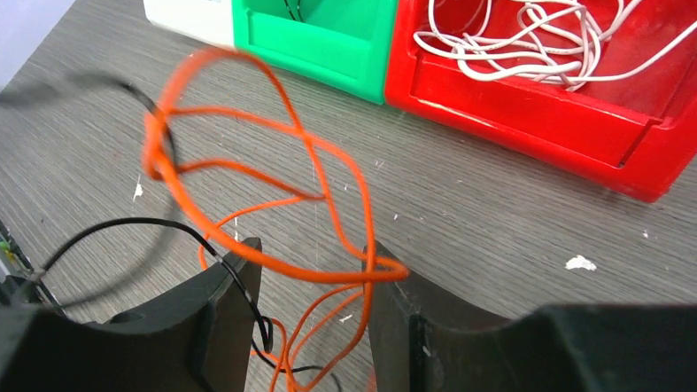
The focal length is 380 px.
If you faced the camera, which of your ears, left or right, would be nearer to the red bin @ x=612, y=130?
Left

Would the red bin @ x=612, y=130 sit on the right once the photo is rotated through 180 degrees?
No

